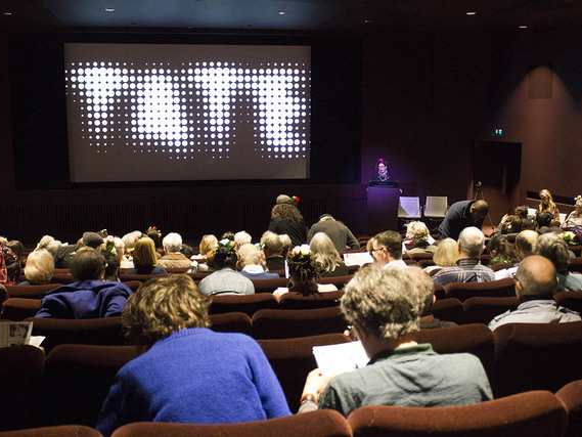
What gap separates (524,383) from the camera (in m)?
2.34

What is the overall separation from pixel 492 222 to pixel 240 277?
8940 millimetres

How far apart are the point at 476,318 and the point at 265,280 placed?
1.55 metres

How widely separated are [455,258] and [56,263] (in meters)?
3.98

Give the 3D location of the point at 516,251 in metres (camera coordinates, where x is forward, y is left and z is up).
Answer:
(5.05, -1.91, -0.28)

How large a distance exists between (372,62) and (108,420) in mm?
10400

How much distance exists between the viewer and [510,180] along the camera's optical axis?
1160 centimetres

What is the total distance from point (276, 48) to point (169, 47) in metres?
1.96

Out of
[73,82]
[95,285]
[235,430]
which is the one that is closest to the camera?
[235,430]

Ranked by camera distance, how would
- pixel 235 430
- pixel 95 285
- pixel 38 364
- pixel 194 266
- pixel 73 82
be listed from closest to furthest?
pixel 235 430 → pixel 38 364 → pixel 95 285 → pixel 194 266 → pixel 73 82

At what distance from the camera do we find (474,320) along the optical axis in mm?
3281

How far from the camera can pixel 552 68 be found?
397 inches

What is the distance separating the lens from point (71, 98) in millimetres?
10486

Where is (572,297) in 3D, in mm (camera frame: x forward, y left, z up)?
(3241, -1530, -429)

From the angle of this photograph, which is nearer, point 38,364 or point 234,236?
point 38,364

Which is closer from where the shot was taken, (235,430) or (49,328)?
(235,430)

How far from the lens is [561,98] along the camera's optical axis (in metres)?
9.87

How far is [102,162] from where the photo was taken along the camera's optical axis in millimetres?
10802

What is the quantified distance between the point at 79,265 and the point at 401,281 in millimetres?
2266

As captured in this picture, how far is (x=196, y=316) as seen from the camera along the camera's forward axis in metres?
1.88

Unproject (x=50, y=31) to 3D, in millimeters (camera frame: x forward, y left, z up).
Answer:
(10101, 4105, 3197)

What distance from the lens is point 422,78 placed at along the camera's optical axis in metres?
11.4

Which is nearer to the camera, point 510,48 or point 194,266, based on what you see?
point 194,266
